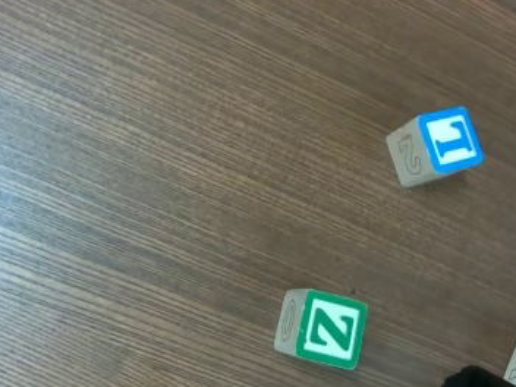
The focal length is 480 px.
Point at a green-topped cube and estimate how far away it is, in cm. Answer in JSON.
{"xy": [320, 330], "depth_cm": 20.9}
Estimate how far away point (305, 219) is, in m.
0.251
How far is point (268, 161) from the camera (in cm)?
25.3
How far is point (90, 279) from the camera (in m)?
0.224
